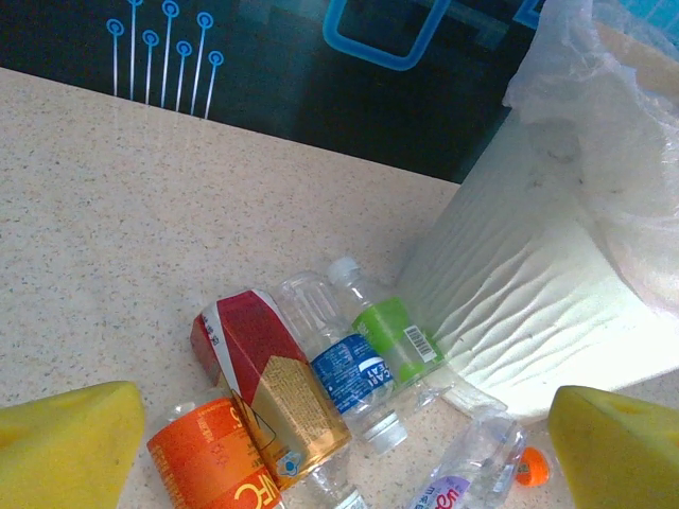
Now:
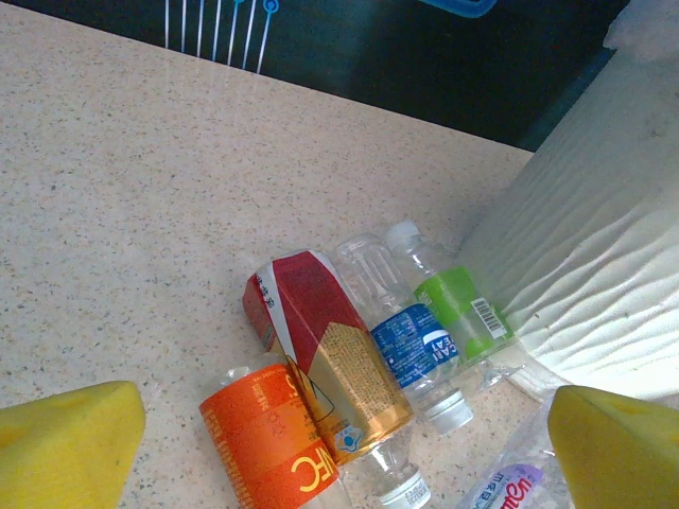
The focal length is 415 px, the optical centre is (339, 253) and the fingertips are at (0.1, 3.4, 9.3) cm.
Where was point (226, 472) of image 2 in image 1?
[173, 505]
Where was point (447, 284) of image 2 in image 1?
[382, 314]
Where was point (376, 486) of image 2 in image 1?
[317, 507]
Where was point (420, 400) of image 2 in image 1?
[359, 423]
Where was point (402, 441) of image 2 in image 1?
[340, 463]
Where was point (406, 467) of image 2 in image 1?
[345, 487]
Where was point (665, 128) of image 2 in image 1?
[542, 180]
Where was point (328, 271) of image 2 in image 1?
[269, 309]
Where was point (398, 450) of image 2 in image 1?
[336, 471]
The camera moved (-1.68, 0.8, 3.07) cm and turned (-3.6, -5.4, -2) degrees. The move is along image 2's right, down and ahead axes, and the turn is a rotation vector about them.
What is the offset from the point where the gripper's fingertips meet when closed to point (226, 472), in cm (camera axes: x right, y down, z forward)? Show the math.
Same point in image 1: (173, 505)
Lens distortion: small, but the point shifts too little to triangulate reliably
Depth ≈ 26.4 cm
Right of the camera ≈ -7.3 cm
Down from the camera ≈ 14.1 cm
Offset = (right, down, depth) − fingertips = (-7.3, 14.1, 26.4) − (0.1, 3.4, 9.3) = (-7.4, 10.7, 17.1) cm
Between the fingers? no
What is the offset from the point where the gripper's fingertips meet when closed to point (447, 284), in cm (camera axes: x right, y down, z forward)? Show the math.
Same point in image 1: (382, 314)
Lens distortion: small
Corrected for the turn = (382, 314) rotated by (3.6, 5.4, 2) degrees = (420, 290)
Disparity in x = 420 − 447 = -27 px
Pixels from centre = 420 − 339 = 81 px
Depth = (focal length × move right − pixels from centre × move ahead) ÷ disparity = (415 × (-1.68) − 81 × 3.07) ÷ (-27) = (-697.2 − 248.67) ÷ (-27) = -945.87 ÷ (-27) = 35.0 cm
Right of the camera = (x − centre x) × depth ÷ focal length = (447 − 339) × 35.0 ÷ 415 = 9.1 cm
Down from the camera = (y − centre y) × depth ÷ focal length = (284 − 253) × 35.0 ÷ 415 = 2.6 cm
Offset = (right, down, depth) − fingertips = (9.1, 2.6, 35.0) − (0.1, 3.4, 9.3) = (9.0, -0.8, 25.7) cm
Between the fingers? no
